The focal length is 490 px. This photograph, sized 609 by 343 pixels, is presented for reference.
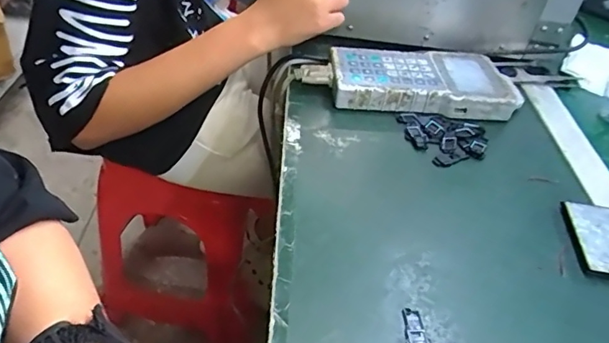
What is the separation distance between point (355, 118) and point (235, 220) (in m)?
0.403

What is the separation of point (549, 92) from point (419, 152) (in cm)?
24.6

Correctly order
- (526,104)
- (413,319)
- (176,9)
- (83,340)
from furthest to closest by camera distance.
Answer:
1. (176,9)
2. (526,104)
3. (413,319)
4. (83,340)

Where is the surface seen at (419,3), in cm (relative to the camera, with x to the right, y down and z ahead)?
(14.0, -20.4, 59.3)

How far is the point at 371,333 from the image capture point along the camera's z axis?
1.107 ft

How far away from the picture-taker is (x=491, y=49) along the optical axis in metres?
0.622

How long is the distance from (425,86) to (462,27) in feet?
0.406

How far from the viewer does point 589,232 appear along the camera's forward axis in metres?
0.420

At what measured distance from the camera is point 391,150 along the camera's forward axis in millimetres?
494

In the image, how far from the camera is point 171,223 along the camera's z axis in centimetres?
129.8

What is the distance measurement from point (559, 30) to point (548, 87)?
2.79 inches

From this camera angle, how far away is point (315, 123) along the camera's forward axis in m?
0.511

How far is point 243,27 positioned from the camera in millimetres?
557

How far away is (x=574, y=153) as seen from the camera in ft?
1.778

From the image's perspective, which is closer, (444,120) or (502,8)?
(444,120)

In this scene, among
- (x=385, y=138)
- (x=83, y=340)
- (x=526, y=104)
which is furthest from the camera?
(x=526, y=104)

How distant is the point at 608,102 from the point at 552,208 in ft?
0.731

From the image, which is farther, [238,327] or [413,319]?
[238,327]

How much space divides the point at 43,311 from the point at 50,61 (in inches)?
15.17

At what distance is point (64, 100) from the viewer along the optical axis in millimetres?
550

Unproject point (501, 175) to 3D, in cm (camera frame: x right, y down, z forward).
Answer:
(19.4, 0.4, 47.7)

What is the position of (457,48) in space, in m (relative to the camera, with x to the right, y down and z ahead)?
(0.194, -0.157, 0.619)

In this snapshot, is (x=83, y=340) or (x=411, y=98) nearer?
(x=83, y=340)
